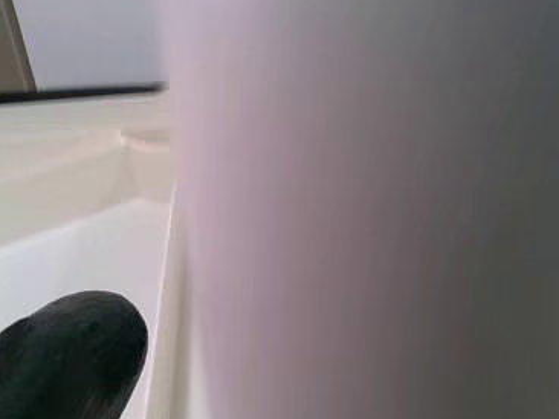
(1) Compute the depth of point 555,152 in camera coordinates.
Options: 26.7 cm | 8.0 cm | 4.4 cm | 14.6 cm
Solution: 8.0 cm
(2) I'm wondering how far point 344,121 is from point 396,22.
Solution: 1.4 cm
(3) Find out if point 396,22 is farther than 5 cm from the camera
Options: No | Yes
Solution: Yes
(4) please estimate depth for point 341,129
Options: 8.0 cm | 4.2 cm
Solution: 8.0 cm
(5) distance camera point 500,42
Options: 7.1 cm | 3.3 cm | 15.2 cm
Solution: 7.1 cm
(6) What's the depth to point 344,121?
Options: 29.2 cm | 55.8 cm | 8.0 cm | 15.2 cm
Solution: 8.0 cm
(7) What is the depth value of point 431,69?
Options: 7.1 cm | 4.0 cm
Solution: 7.1 cm
